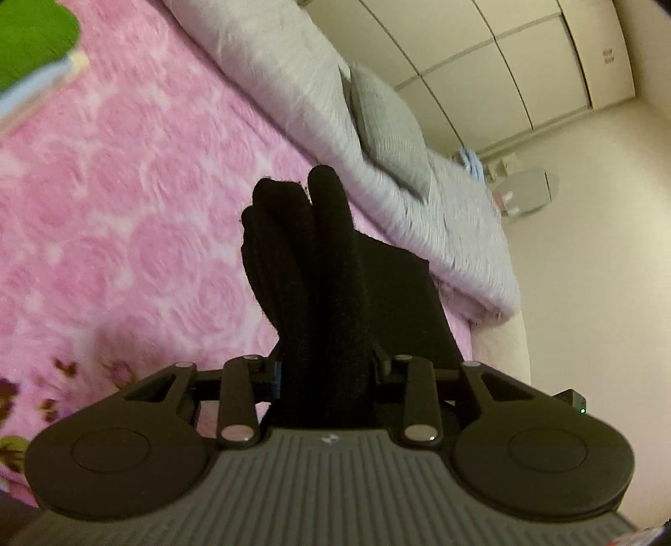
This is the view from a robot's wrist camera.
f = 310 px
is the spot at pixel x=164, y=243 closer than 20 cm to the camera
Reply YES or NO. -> NO.
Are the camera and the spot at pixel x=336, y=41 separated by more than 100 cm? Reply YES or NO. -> YES.
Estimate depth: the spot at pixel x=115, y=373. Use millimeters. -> 291 mm.
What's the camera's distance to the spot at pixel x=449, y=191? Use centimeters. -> 134.4 cm.
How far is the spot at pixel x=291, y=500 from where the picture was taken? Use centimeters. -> 4.3 cm.
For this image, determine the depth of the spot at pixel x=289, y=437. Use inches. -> 2.4 in.
